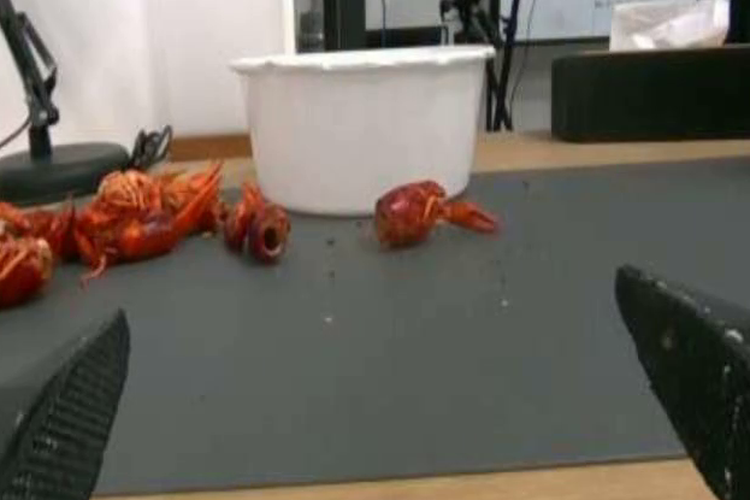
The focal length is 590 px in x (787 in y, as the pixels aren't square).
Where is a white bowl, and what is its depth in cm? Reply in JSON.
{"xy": [362, 123], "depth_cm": 42.8}
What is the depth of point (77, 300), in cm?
34.1
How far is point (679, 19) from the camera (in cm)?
68.4
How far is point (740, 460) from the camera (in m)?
0.087
